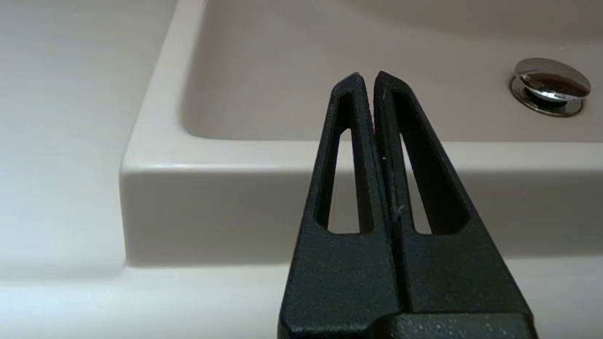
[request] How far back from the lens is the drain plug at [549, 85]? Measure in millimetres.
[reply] 410 millimetres
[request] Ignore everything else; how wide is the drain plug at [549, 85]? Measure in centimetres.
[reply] 6 centimetres
